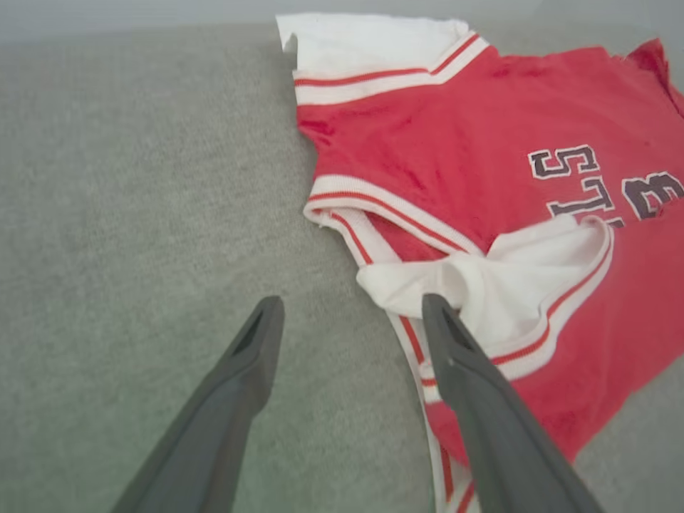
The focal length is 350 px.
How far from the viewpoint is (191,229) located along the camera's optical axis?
17.2 centimetres

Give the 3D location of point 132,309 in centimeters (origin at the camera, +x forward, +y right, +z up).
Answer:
(15.1, -8.8, -2.2)

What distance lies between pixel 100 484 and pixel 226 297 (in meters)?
0.079

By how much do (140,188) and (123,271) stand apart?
0.145 ft

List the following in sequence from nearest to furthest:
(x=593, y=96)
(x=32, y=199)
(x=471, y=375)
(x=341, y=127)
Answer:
1. (x=471, y=375)
2. (x=32, y=199)
3. (x=341, y=127)
4. (x=593, y=96)

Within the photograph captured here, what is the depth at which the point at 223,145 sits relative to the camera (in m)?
0.198

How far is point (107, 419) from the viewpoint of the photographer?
13.4cm

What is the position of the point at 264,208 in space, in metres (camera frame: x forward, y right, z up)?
(0.185, -0.040, 0.026)

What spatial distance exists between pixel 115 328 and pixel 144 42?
0.192 m

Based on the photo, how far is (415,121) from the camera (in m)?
0.221

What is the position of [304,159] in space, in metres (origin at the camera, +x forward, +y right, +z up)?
(0.205, -0.021, 0.057)

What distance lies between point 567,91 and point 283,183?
0.822 feet

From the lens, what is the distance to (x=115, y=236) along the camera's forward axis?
0.162 meters

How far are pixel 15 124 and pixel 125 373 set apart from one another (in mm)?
145

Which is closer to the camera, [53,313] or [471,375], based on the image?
[471,375]

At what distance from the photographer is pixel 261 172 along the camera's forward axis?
0.195 meters

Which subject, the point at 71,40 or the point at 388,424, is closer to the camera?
the point at 388,424

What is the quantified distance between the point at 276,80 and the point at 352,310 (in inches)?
6.47

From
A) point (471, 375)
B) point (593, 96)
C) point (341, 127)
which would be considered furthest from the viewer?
point (593, 96)

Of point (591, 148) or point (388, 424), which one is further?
point (591, 148)

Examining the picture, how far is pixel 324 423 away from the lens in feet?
0.493

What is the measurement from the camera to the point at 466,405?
0.071 meters

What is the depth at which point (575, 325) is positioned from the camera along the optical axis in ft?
0.531
